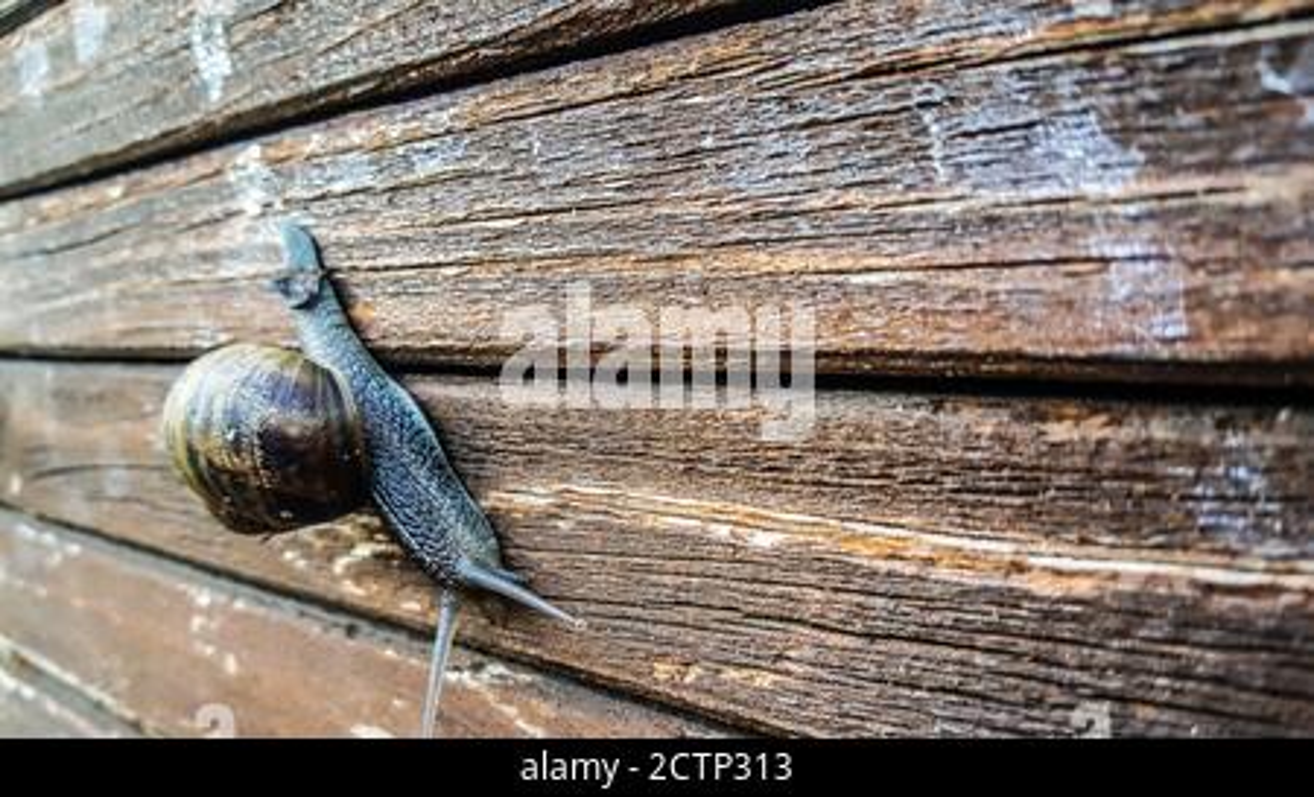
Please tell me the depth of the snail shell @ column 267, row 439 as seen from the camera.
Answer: 24.4 centimetres
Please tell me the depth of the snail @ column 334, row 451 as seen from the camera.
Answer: 24.9 centimetres
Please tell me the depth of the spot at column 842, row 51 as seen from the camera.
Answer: 21.3 centimetres
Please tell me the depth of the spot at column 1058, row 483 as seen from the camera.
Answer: 20.3 centimetres
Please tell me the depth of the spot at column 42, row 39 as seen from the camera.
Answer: 32.6 centimetres
